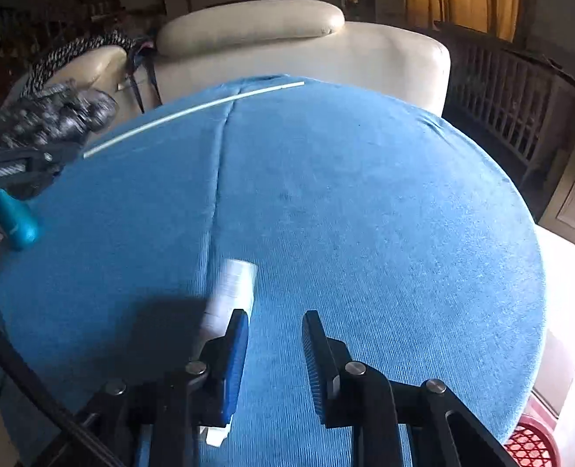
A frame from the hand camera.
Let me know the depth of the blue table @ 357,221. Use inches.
Depth: 10.3in.
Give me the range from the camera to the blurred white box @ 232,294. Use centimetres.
19.4cm, roughly.
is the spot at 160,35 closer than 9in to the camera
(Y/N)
N.
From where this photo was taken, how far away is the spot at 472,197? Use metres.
It's roughly 0.284m from the lens.
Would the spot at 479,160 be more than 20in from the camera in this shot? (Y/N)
N.
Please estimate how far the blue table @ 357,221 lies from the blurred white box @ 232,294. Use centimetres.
I get 14.0cm.
